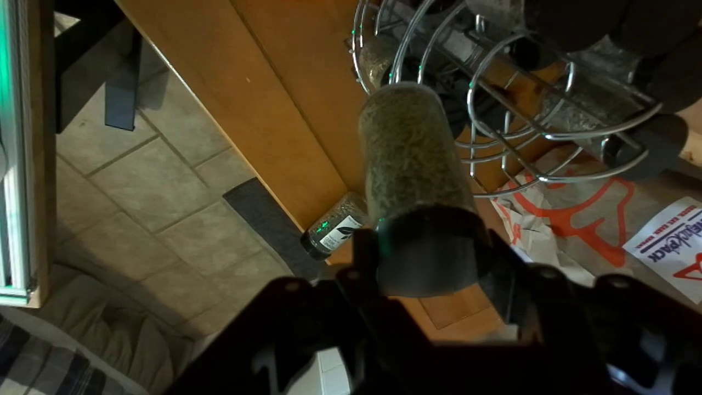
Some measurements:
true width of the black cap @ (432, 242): 4.0 cm
